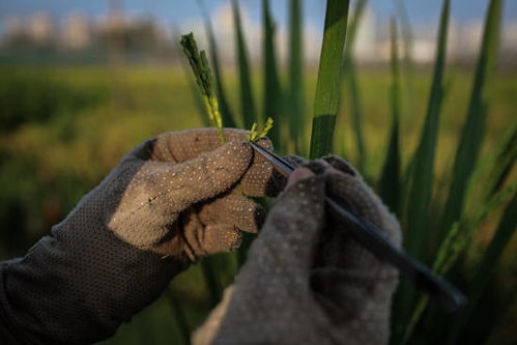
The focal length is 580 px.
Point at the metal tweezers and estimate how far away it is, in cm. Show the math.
Location: (381, 246)
Edge pixels: (251, 144), (460, 308)
Apparent span = √((460 - 251)² + (308 - 144)²) = 266 px
Real span ≈ 14.0 cm
Distance = focal length × real span / apparent span = 580 × 14.0 / 266 = 30.5 cm
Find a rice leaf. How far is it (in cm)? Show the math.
Location: (394, 137)
Edge pixels: (392, 209), (394, 19)
Apparent span = √((394 - 392)² + (209 - 19)²) = 190 px
Real span ≈ 20.3 cm
Distance = focal length × real span / apparent span = 580 × 20.3 / 190 = 62.0 cm
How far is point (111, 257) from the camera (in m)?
0.467
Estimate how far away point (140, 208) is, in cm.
44.7
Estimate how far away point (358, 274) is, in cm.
32.9
